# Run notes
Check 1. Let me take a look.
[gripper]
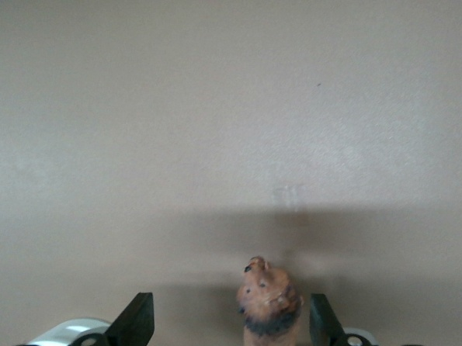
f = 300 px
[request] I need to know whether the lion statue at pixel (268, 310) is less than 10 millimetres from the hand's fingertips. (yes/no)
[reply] no
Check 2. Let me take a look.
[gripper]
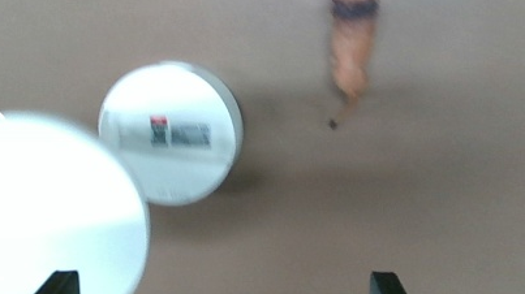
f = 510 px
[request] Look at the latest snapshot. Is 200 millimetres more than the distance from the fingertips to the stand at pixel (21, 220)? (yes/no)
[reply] yes
